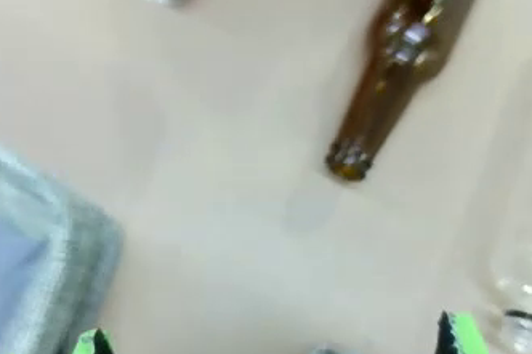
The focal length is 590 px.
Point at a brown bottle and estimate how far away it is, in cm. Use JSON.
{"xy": [423, 12], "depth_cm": 32.4}
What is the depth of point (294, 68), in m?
0.36
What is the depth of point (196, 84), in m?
0.35
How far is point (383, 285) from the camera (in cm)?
34.2
